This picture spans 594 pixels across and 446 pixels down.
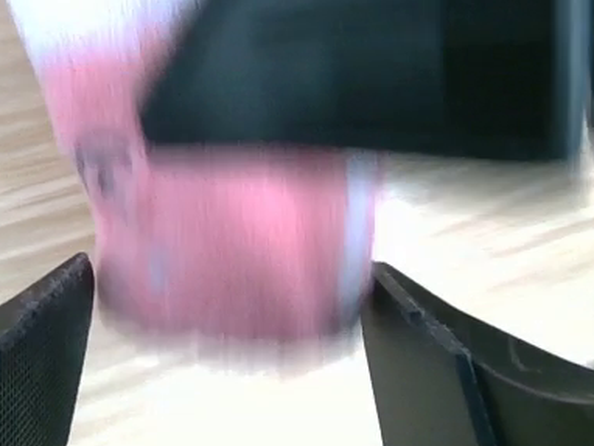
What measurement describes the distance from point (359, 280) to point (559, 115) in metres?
0.069

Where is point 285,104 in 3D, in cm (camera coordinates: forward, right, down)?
(10.4, -0.2, -2.0)

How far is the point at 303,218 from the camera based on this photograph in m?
0.127

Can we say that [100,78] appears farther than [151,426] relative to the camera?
No

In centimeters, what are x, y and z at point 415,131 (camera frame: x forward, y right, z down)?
(9.4, 1.8, -1.4)

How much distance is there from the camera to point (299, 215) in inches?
4.98

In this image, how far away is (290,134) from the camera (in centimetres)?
10.6

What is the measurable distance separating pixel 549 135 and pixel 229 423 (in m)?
0.178

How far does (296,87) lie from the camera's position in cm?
10.2

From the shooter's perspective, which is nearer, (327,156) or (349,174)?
(327,156)

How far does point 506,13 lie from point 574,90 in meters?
0.013

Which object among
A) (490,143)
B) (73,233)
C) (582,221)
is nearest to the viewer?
(490,143)

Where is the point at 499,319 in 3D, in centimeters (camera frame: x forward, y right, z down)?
(25.8, 8.2, 3.9)

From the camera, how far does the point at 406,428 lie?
115 millimetres

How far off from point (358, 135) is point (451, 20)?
0.078 ft

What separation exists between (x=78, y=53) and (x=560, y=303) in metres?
0.224

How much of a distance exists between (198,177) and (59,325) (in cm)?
4.0

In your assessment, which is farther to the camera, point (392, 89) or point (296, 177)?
point (296, 177)

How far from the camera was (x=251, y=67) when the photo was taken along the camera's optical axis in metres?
0.104

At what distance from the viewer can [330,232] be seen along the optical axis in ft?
0.422

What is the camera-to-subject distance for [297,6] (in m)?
0.096

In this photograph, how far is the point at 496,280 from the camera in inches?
10.03

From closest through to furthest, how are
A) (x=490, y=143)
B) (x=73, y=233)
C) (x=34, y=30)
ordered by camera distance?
(x=490, y=143) < (x=34, y=30) < (x=73, y=233)
